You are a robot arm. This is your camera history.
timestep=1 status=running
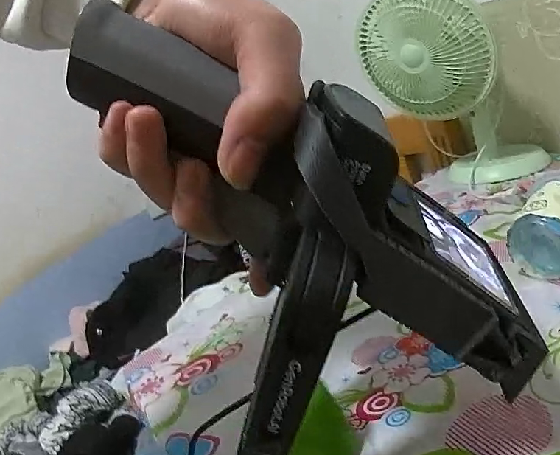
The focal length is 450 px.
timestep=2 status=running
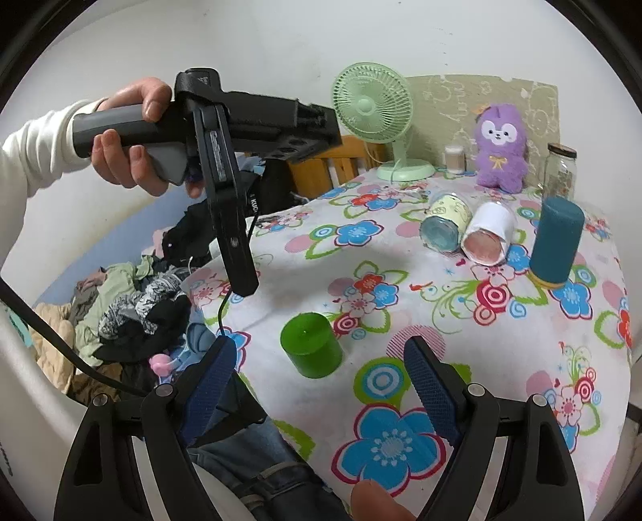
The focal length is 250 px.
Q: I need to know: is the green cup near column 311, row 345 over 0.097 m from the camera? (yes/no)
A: Yes
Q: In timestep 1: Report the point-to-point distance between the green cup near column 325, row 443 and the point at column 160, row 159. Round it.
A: 0.15 m
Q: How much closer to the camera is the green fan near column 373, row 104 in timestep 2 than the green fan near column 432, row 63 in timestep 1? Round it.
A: 0.12 m
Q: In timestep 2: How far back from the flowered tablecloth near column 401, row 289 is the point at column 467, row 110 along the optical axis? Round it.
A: 0.16 m
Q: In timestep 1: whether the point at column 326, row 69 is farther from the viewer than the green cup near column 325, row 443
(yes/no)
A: Yes
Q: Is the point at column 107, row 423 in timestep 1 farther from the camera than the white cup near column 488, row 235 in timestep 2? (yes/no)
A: Yes
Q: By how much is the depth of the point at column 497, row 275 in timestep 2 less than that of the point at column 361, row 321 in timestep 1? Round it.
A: 0.11 m
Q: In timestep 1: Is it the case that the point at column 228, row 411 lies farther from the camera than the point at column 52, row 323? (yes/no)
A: No
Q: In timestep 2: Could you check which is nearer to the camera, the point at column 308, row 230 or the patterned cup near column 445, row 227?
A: The patterned cup near column 445, row 227
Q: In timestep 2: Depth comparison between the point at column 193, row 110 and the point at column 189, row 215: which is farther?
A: The point at column 189, row 215
